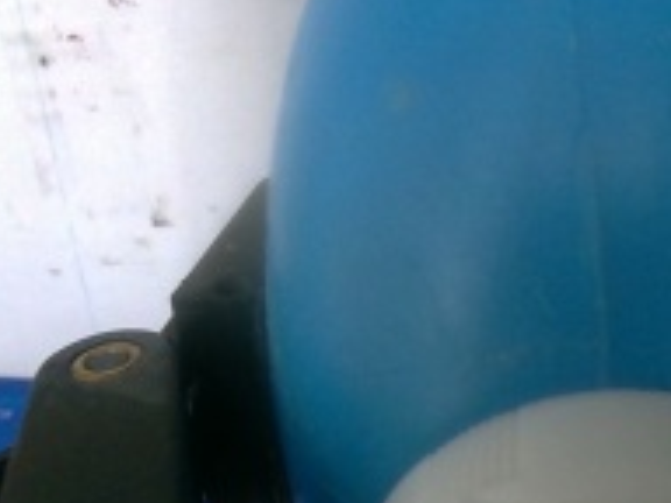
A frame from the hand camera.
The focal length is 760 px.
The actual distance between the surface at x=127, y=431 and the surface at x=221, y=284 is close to 0.7 inches.
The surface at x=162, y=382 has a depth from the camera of 3.0 inches.
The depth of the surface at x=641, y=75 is 2.5 inches.
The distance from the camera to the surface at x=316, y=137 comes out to 2.9 inches.
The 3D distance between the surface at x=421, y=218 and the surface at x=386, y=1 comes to 0.9 inches.
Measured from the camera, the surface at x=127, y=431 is 2.7 inches away.
